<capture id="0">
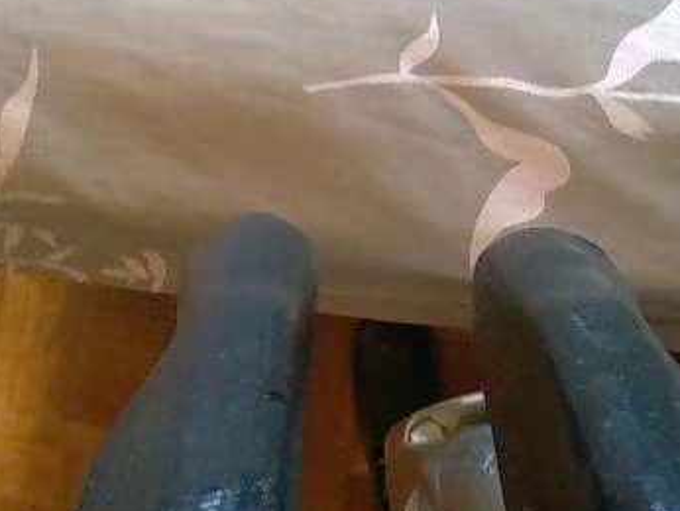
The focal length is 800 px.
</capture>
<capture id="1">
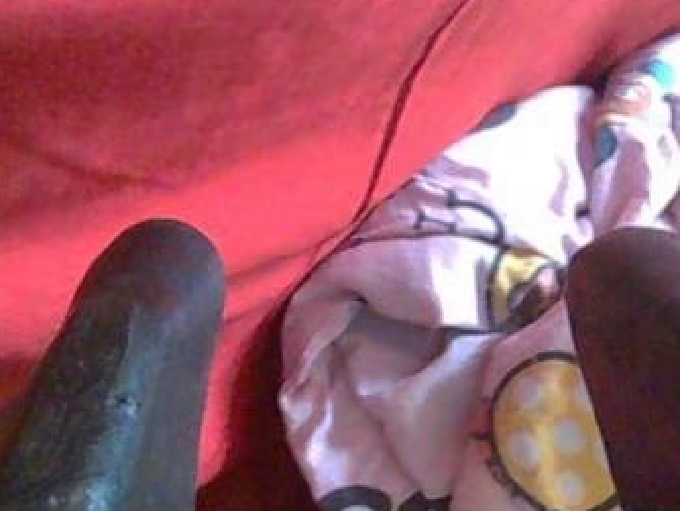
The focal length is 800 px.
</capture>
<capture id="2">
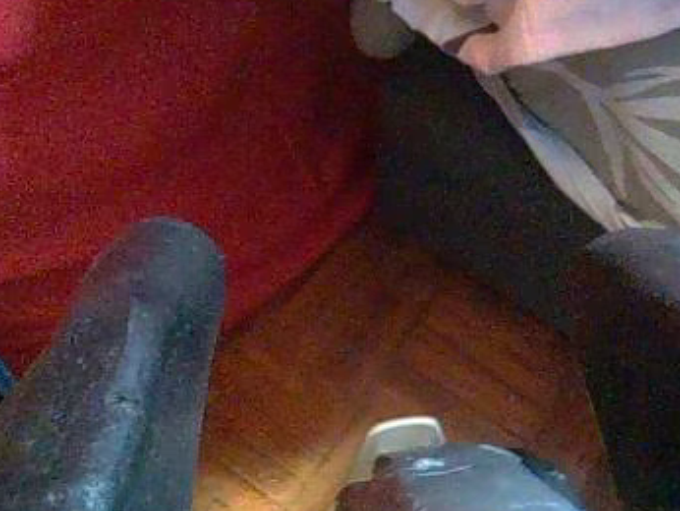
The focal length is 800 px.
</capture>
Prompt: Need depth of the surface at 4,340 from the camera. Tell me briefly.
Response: 471 mm or so.

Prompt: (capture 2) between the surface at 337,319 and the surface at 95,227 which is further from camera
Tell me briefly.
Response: The surface at 337,319 lies farther out.

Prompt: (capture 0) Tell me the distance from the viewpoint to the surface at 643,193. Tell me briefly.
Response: 249 mm or so.

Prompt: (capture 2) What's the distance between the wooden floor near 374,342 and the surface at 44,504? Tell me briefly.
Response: I'd say 599 mm.

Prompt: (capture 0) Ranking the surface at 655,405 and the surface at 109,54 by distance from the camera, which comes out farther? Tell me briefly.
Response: The surface at 109,54 sits farther back.

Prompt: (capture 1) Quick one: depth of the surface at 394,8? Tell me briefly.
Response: Maybe 179 mm.

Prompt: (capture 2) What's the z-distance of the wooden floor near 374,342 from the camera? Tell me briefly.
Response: 652 mm or so.

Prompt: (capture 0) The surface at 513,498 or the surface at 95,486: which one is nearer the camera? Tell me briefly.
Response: The surface at 95,486, by the look of it.

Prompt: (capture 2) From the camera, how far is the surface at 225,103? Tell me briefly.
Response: Somewhere near 465 mm.

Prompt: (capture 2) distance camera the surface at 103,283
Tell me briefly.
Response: I'd say 80 mm.

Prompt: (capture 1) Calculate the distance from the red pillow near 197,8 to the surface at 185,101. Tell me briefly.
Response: They're about 24 mm apart.

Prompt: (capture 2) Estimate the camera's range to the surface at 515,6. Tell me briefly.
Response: 300 mm, roughly.

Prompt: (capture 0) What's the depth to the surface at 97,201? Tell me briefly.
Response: Close to 280 mm.

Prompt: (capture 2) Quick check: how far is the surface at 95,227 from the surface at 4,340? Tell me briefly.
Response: Close to 94 mm.

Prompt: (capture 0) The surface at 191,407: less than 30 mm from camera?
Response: no

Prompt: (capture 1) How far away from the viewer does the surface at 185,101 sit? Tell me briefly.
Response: Its depth is about 153 mm.

